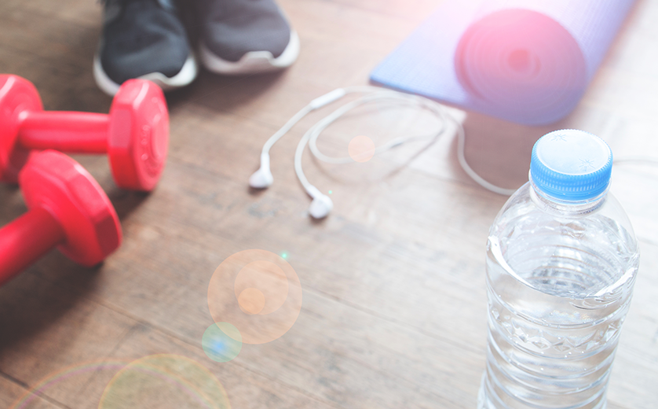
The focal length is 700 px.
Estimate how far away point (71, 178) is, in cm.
38.5
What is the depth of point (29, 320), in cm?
39.8
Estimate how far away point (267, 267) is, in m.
0.416
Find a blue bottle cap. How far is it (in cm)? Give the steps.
Pixel: (571, 165)
Endpoints: (530, 160), (612, 169)
Size in the image = sqrt((612 - 530)^2 + (169 - 160)^2) = 82 px
True size ≈ 3.3 cm
Depth = focal length * true size / size in the image = 700 * 3.3 / 82 = 28.2 cm
